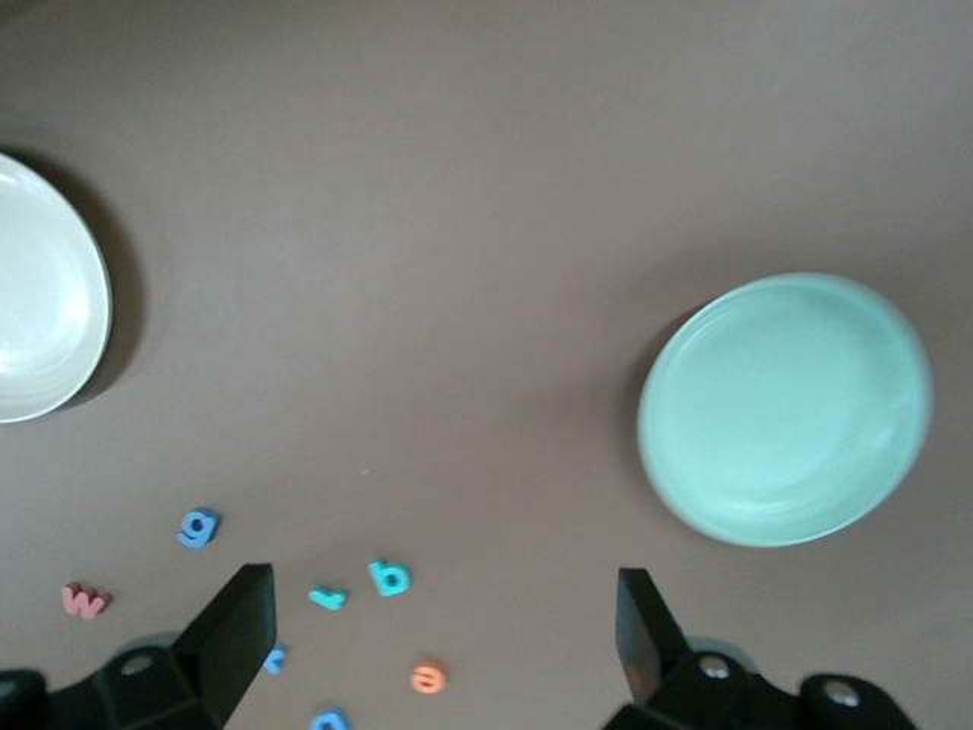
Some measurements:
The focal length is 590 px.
which way to nudge the arm for the plate at pixel (785, 406), left or right
right

Is the gripper going to be short of the plate at pixel (785, 406) even after moving 70 cm in the direction it points? Return a boolean.
False

